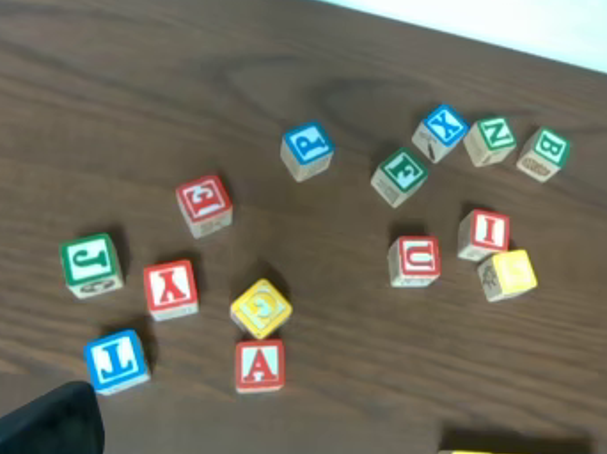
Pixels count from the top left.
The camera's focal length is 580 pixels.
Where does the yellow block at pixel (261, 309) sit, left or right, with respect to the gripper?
left
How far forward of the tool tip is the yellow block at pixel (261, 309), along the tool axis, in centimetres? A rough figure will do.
24
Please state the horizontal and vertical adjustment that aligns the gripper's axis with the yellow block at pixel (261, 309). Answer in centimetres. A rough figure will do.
7 to the left, then 16 down
